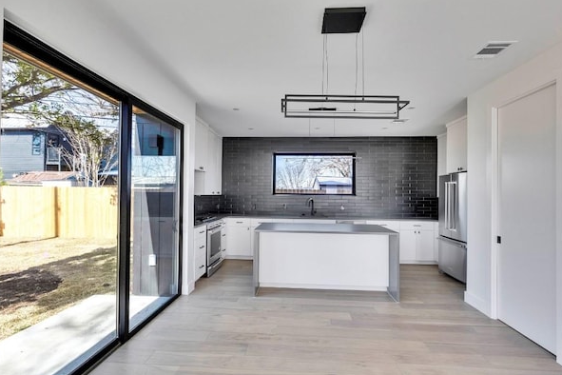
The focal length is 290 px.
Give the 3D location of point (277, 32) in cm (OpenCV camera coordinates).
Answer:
(-3, -118, 223)

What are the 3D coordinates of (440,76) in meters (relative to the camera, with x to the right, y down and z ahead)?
(1.67, -1.16, 3.06)

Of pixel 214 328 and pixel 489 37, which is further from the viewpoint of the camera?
pixel 214 328

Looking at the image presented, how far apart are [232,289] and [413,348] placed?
7.67 feet

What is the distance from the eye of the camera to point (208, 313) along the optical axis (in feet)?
10.3

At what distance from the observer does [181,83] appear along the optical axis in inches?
130

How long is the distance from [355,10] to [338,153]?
427cm

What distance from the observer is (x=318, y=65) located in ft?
9.16

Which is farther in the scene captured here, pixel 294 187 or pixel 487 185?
pixel 294 187

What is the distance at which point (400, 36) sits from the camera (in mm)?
2285

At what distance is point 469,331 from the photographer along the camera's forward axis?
111 inches

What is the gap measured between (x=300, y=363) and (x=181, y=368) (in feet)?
2.97

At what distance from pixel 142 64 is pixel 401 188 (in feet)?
17.1

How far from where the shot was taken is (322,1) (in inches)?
74.1

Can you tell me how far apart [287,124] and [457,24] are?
3.23m

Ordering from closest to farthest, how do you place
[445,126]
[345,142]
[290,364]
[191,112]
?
[290,364], [191,112], [445,126], [345,142]

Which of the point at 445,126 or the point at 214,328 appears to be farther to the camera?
the point at 445,126

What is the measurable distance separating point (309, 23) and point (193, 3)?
0.80 m

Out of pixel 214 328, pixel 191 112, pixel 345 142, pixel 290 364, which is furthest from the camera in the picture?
pixel 345 142

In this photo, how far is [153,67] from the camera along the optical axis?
2830mm

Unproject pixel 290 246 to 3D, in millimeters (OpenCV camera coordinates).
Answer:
(128, 812, 3916)

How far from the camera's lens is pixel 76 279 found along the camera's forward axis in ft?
6.79

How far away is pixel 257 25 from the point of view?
213cm
